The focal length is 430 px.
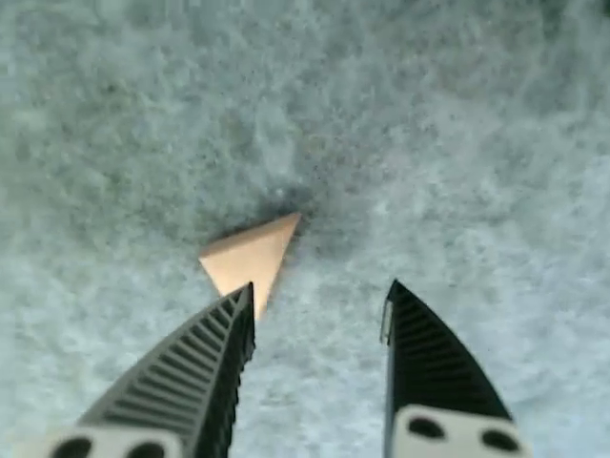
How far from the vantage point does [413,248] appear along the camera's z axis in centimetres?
14.7

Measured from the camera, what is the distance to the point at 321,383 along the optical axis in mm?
172

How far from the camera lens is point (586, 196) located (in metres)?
0.138

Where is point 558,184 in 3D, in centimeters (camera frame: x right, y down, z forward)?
(8.0, -1.5, 13.7)

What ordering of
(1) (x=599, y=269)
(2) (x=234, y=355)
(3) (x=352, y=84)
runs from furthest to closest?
(1) (x=599, y=269), (3) (x=352, y=84), (2) (x=234, y=355)

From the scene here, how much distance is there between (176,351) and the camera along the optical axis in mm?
95

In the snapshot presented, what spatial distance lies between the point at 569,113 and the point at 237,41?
100mm

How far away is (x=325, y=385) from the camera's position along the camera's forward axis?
0.173m

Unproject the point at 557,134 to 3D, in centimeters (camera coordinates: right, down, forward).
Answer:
(7.7, -3.0, 13.1)

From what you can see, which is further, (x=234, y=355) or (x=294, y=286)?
(x=294, y=286)

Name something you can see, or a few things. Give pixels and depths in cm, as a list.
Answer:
- tan triangle (250, 256): 13.9 cm

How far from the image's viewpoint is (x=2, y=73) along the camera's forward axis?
0.130 meters

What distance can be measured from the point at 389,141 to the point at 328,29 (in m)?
0.037

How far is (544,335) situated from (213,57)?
150mm

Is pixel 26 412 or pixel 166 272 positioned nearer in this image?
pixel 166 272

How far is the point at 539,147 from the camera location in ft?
0.436

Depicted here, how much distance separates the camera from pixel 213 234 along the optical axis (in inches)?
5.83

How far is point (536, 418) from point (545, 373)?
2.3cm
